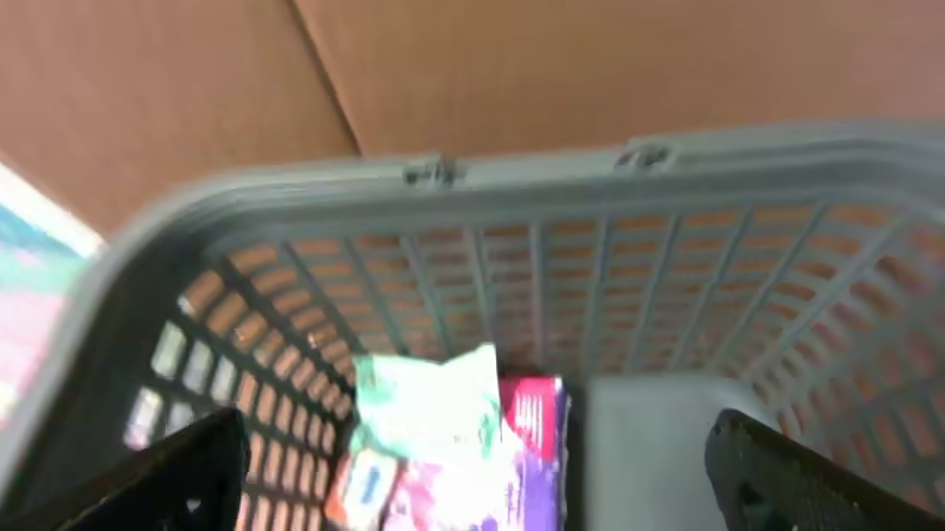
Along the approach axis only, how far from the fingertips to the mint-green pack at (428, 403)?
7.8 inches
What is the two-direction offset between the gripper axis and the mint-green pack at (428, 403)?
Left: 1.3 inches; down: 6.7 inches
